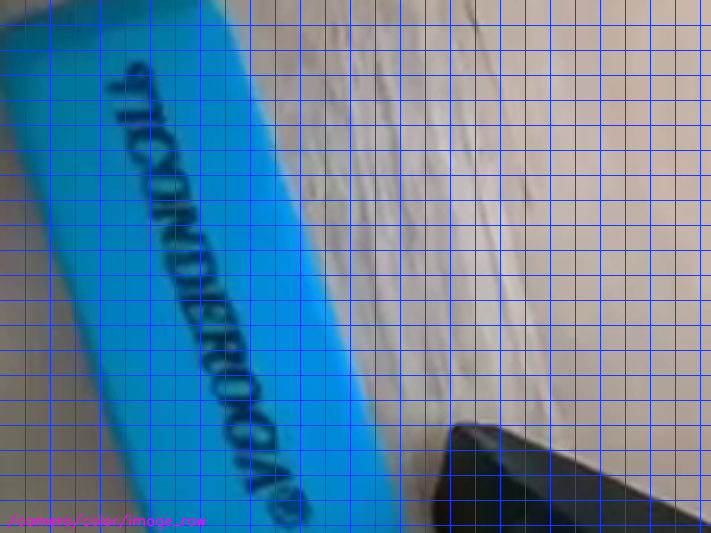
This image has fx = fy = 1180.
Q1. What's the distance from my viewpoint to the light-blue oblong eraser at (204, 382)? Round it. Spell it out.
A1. ten centimetres

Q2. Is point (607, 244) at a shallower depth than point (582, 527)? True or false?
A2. false

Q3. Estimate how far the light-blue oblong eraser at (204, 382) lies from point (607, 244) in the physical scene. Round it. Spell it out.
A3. four centimetres

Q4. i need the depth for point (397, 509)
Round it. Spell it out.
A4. ten centimetres

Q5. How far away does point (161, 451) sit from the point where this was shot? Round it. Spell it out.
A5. ten centimetres

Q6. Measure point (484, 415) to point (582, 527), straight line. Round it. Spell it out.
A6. three centimetres

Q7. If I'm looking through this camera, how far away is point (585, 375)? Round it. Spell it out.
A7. twelve centimetres

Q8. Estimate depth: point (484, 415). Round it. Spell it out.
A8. twelve centimetres

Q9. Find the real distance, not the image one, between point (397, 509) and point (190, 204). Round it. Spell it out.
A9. three centimetres

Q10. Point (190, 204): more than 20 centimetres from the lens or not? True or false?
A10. false

